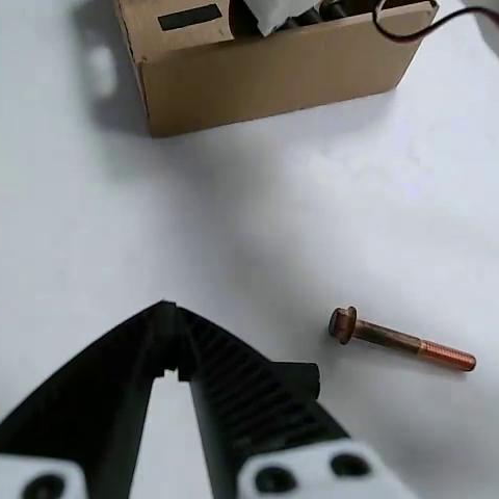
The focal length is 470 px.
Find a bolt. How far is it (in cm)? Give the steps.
Position in the image: (399, 341)
Opposite edges: (329, 321), (471, 354)
Apparent size = √((471 − 329)² + (354 − 321)²) = 146 px
Real size ≈ 7.3 cm
Distance = focal length × real size / apparent size = 470 × 7.3 / 146 = 23.5 cm
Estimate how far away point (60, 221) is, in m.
0.295
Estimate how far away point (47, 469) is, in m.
0.073
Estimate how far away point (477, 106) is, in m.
0.336
